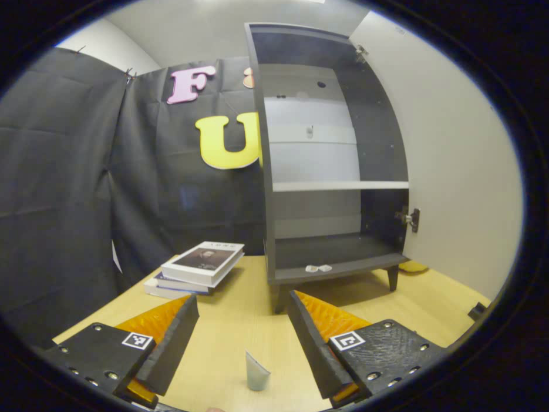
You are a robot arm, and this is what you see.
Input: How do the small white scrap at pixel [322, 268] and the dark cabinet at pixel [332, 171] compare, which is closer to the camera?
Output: The nearer to the camera, of the small white scrap at pixel [322, 268] and the dark cabinet at pixel [332, 171], is the small white scrap.
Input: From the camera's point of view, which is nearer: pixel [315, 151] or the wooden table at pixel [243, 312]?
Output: Measured from the camera, the closer of pixel [315, 151] and the wooden table at pixel [243, 312] is the wooden table at pixel [243, 312].
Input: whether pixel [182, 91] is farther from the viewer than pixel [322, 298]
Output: Yes
